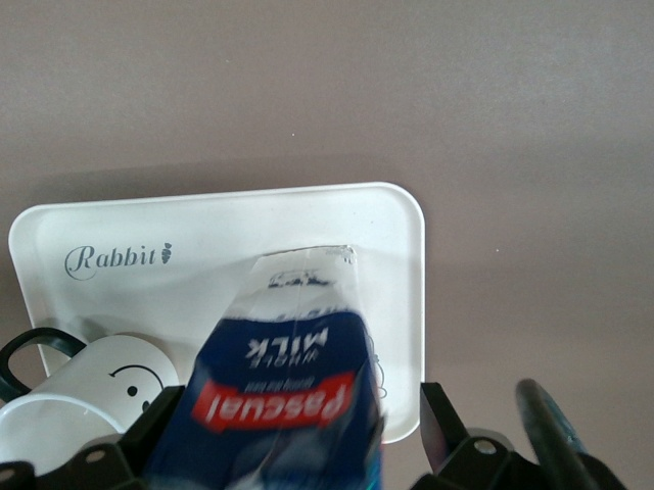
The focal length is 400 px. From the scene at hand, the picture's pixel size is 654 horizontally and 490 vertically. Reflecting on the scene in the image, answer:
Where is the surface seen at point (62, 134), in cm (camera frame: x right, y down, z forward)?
(-19.1, -8.1, 28.0)

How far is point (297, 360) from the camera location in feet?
0.503

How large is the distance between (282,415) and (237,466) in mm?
21

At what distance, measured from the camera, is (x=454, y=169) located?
0.284m

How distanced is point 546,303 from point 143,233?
1.041ft

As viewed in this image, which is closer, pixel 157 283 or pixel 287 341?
pixel 287 341

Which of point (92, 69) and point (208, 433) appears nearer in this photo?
point (208, 433)

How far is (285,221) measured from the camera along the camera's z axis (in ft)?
0.957

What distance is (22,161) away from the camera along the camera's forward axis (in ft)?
0.938

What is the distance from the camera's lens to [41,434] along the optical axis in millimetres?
279

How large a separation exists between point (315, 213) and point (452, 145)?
109mm

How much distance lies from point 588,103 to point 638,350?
20.6cm

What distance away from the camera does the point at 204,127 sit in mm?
278

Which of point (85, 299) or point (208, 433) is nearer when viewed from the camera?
point (208, 433)

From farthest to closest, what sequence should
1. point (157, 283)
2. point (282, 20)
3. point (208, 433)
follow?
point (157, 283), point (282, 20), point (208, 433)

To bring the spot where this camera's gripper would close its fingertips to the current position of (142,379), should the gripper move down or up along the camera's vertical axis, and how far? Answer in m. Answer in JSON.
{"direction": "down", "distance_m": 0.036}

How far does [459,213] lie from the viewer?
29.3cm

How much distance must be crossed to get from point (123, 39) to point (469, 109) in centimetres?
24.0

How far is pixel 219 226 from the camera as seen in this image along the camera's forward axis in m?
0.294

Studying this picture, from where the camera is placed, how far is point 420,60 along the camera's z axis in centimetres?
26.5

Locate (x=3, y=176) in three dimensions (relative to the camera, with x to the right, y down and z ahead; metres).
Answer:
(-0.240, -0.052, 0.289)

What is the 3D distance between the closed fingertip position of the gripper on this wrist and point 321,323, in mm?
30

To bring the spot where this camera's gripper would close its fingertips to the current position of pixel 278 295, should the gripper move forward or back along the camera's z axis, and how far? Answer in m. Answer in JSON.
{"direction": "forward", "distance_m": 0.050}

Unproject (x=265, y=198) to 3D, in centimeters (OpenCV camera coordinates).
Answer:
(-4.7, -3.5, 28.8)

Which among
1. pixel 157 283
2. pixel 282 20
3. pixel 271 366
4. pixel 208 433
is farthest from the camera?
pixel 157 283

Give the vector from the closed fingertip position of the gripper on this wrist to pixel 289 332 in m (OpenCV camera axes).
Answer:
(-0.007, -0.022, 0.010)

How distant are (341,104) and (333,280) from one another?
0.401ft
